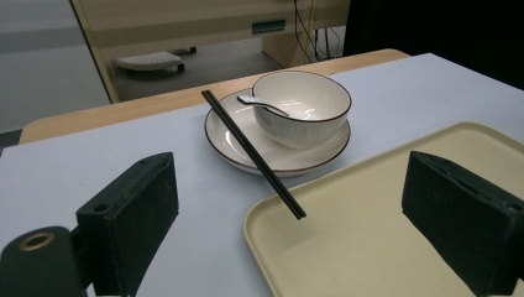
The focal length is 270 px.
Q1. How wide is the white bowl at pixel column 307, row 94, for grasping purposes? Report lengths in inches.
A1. I'd estimate 4.3 inches.

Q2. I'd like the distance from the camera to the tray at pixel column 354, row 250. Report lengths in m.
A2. Looks like 0.241 metres.

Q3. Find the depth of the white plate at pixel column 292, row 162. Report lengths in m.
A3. It's roughly 0.317 metres from the lens.

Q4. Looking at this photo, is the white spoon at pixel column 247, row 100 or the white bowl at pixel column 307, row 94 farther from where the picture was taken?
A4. The white bowl.

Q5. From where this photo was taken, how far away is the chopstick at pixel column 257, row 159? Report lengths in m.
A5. Roughly 0.275 metres from the viewpoint.

